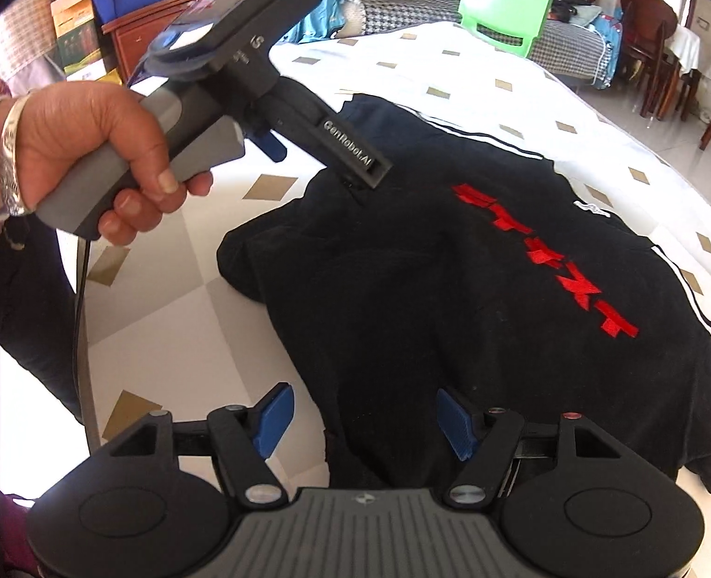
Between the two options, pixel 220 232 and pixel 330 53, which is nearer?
pixel 220 232

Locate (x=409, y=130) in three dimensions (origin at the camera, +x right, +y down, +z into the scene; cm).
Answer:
(6.6, -19.6, 39.4)

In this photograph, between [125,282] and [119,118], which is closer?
[119,118]

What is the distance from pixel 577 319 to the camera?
0.23 m

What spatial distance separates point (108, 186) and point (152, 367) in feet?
0.46

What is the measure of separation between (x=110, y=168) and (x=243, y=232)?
0.16 metres

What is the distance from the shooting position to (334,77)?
52.5 centimetres

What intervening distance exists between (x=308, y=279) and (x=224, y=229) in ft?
0.37

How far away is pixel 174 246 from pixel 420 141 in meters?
0.29

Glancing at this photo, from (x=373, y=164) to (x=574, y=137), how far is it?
54.1 centimetres

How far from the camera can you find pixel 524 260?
10.34 inches

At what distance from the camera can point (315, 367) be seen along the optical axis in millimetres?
218

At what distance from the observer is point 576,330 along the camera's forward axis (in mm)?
222

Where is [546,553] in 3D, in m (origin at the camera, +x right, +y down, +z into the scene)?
(0.029, 0.040, 0.035)

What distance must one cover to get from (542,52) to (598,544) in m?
1.66

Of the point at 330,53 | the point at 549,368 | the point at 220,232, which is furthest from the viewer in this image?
the point at 330,53

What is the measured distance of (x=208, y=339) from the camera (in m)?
0.24

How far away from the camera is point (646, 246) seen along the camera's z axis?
0.28 meters

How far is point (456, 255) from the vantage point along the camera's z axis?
26.7 cm

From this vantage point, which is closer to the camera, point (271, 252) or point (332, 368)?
point (332, 368)

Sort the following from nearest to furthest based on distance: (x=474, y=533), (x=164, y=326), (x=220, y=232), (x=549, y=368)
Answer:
1. (x=474, y=533)
2. (x=549, y=368)
3. (x=164, y=326)
4. (x=220, y=232)

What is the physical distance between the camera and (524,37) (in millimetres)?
709

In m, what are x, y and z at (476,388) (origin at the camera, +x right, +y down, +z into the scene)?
(0.076, 0.062, 0.202)
